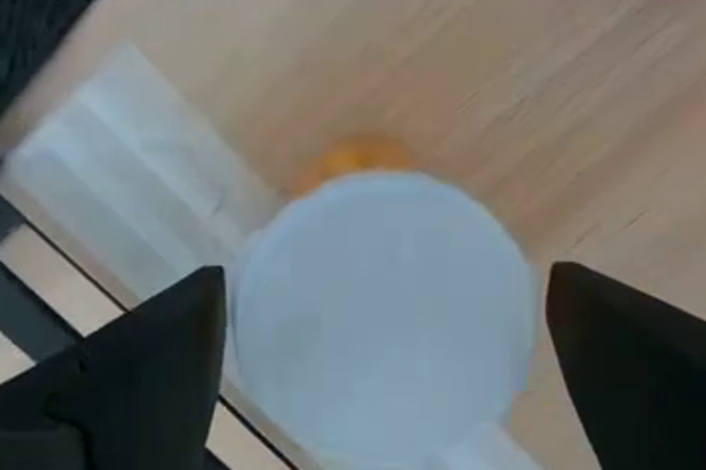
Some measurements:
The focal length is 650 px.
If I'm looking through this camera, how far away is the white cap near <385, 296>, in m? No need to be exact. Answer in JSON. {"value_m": 0.08}
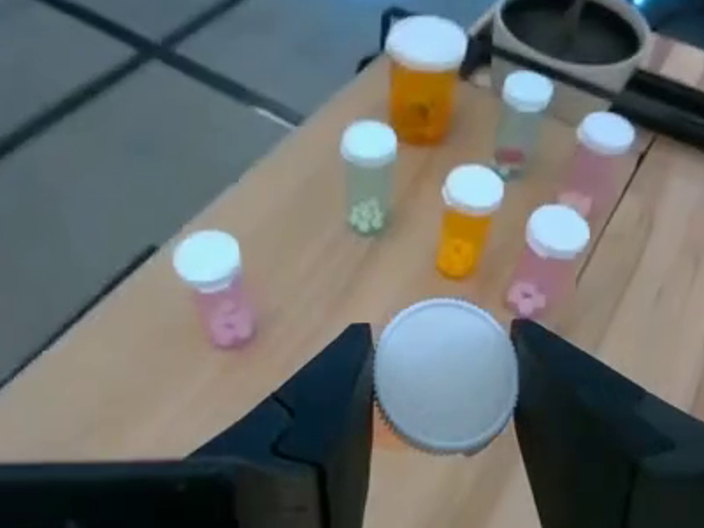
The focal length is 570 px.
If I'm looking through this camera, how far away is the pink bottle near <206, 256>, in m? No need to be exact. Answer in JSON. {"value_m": 0.23}
